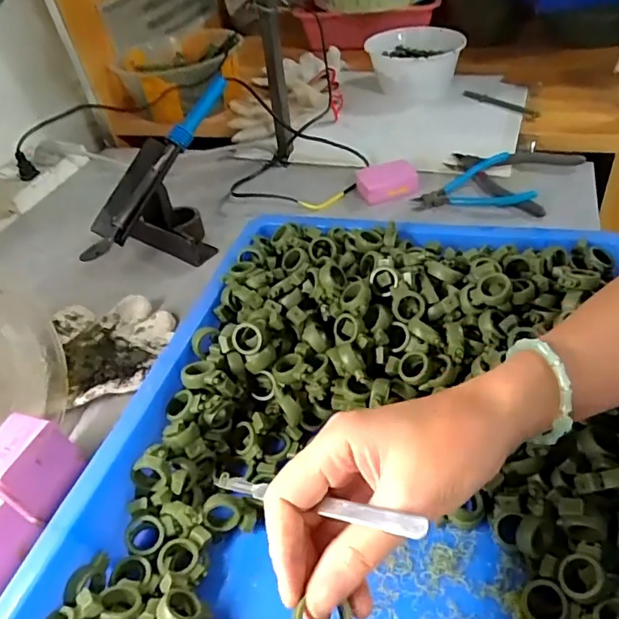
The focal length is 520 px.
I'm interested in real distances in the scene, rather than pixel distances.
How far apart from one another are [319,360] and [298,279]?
0.075 metres

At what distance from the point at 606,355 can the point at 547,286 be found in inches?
5.52

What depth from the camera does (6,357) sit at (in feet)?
1.586

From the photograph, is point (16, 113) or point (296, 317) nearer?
point (296, 317)

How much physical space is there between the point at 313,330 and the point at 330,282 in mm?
44

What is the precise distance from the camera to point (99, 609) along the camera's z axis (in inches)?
12.42

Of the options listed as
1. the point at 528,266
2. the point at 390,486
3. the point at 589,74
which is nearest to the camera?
the point at 390,486

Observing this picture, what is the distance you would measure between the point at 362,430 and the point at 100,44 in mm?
977

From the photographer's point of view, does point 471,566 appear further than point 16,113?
No

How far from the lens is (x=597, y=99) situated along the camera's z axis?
32.06 inches

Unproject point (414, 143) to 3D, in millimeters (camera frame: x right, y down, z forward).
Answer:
(171, -265, 830)

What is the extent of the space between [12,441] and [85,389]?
0.114 metres

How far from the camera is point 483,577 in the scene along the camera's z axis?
332 millimetres

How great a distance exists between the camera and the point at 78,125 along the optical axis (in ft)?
3.591

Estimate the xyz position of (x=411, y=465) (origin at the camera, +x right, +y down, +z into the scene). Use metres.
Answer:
(0.048, 0.072, 0.237)

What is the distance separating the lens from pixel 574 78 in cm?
89.0

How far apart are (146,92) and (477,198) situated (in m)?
0.618

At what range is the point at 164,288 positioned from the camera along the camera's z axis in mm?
657

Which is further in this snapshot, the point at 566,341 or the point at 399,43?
the point at 399,43

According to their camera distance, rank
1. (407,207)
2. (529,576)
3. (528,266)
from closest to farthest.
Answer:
(529,576)
(528,266)
(407,207)

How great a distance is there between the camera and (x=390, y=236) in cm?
49.5

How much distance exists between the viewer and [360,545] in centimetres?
22.7

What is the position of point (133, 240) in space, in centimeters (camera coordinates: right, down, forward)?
(-23.8, -9.4, 73.8)
